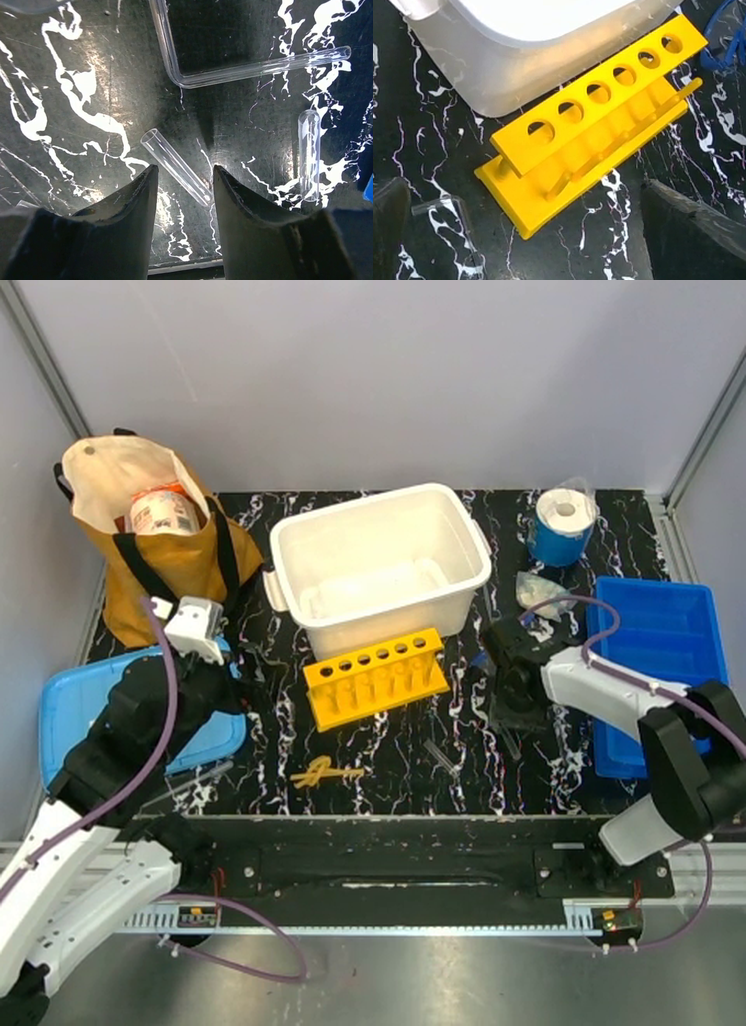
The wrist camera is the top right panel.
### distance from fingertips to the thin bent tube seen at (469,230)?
roughly 9.7 in

